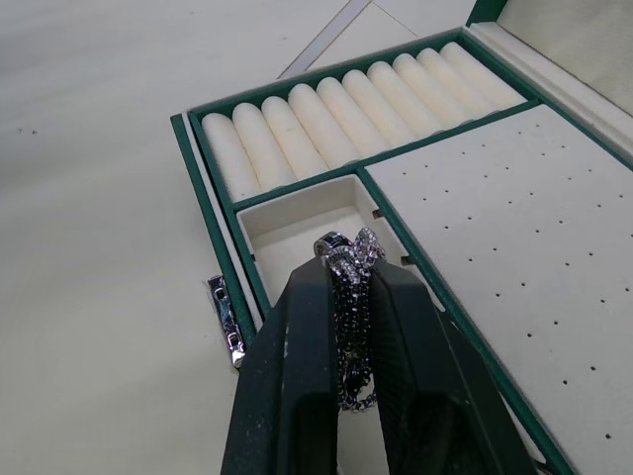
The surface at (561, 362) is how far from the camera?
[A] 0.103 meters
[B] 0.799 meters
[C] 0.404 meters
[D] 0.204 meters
[A] 0.103 meters
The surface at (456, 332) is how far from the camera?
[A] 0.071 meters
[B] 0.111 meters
[A] 0.071 meters
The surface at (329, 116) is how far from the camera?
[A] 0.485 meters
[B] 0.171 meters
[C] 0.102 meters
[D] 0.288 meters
[B] 0.171 meters
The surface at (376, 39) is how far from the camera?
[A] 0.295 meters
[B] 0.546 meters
[A] 0.295 meters
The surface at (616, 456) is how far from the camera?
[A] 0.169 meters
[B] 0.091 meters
[B] 0.091 meters
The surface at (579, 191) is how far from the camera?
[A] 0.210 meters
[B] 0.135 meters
[B] 0.135 meters
